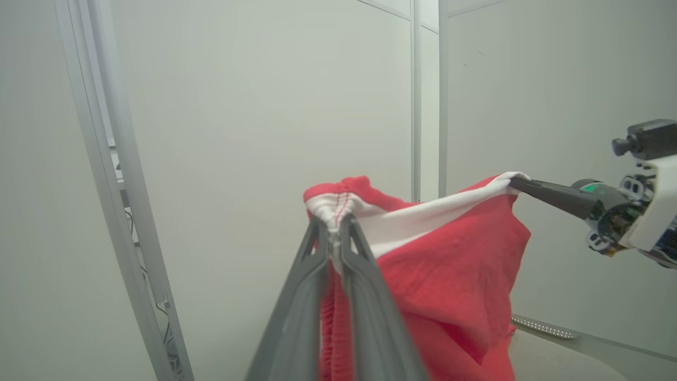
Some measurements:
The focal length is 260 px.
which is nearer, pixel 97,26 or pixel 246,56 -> Pixel 97,26
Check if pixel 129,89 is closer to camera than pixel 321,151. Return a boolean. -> True
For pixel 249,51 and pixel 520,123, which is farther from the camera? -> Pixel 520,123
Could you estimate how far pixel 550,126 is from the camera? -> Roughly 71.6 cm
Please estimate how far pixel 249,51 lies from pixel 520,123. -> Roughly 78.0 cm
